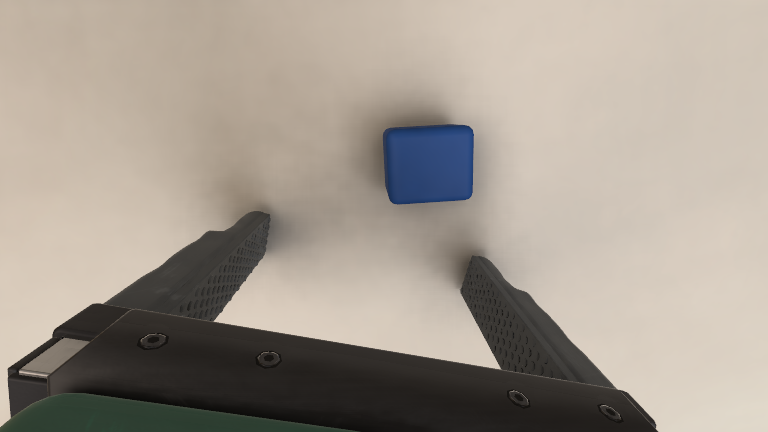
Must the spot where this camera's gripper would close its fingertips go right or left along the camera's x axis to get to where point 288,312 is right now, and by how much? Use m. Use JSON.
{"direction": "left", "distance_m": 0.048}

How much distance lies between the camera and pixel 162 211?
0.574 feet

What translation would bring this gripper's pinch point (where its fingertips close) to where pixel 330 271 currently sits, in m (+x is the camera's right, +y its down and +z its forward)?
(-0.023, 0.010, 0.005)

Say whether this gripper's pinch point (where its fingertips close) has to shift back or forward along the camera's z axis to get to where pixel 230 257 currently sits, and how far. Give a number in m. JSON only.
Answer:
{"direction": "back", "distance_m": 0.060}

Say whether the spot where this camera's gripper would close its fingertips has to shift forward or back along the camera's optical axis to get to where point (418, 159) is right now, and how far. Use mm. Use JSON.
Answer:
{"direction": "back", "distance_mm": 43}

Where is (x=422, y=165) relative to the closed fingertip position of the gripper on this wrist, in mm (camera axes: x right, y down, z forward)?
(24, -43, -42)

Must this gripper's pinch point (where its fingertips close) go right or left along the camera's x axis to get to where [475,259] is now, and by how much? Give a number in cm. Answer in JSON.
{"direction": "right", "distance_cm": 5.7}

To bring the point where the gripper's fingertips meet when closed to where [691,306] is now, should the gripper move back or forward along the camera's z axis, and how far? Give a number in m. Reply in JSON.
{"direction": "forward", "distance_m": 0.025}

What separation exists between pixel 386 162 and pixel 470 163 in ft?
0.119

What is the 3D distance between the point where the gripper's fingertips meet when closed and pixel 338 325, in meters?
0.050

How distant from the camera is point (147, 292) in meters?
0.090

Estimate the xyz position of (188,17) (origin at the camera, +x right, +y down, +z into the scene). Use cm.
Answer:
(-8.8, -9.0, 15.1)

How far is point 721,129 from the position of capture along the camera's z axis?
179 millimetres

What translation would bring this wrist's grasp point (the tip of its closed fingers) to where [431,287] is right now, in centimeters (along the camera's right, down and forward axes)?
(3.6, 2.0, 1.1)

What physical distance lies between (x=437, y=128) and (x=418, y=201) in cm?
3.2

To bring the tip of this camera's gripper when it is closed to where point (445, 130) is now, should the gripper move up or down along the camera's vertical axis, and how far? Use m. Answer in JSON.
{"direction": "up", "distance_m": 0.057}

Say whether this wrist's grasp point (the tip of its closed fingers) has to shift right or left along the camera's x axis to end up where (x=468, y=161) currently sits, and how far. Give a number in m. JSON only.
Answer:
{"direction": "right", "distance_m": 0.044}

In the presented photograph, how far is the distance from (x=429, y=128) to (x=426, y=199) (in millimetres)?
30

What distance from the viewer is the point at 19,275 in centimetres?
18.1

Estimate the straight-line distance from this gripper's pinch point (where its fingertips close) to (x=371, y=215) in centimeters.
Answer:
2.2
